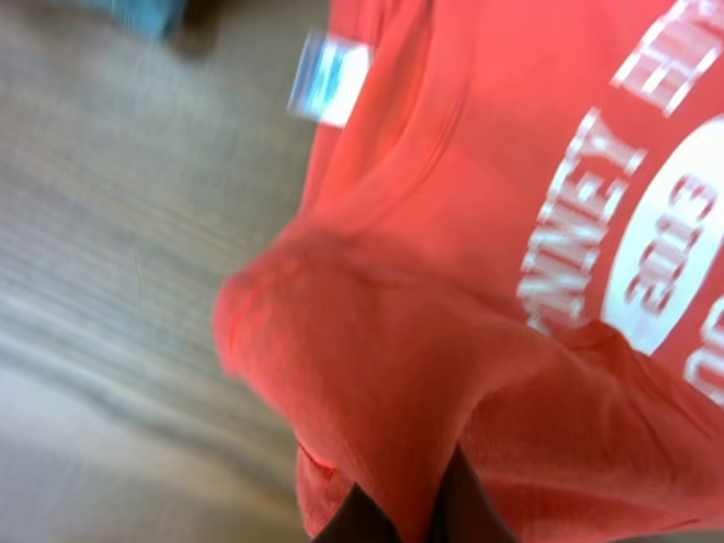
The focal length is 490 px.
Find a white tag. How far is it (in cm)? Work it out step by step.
Location: (337, 59)
Edge pixels: (319, 120), (341, 40)
Size in the image = √((341 − 319)² + (120 − 40)²) = 83 px
Actual size ≈ 4.0 cm
Depth = focal length × actual size / size in the image = 490 × 4.0 / 83 = 23.6 cm
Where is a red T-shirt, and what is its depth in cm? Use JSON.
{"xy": [611, 163], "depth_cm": 26.5}
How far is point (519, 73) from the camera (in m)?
0.249
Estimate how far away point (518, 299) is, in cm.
27.0
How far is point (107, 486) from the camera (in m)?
0.265
